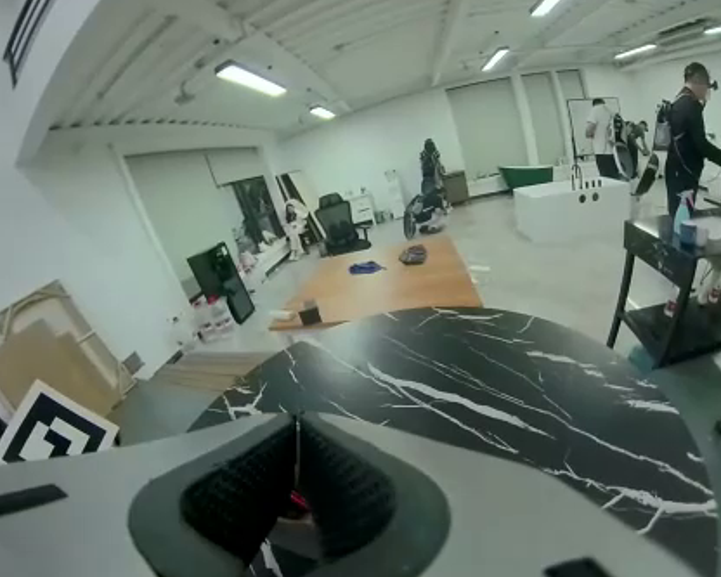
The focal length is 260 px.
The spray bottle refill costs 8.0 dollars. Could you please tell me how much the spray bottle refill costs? 8.0 dollars
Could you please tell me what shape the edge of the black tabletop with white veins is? The edge of the black tabletop is rounded.
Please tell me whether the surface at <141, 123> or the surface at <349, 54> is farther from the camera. surface at <349, 54>
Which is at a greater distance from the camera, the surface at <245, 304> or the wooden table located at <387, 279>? surface at <245, 304>
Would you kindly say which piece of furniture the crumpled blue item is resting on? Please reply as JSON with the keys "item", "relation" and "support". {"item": "crumpled blue item", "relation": "on", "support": "wooden table"}
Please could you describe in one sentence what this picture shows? A gripper is in the foreground of a bright white workshop-like room with tables, an office chair, a black cart and several people in the background.
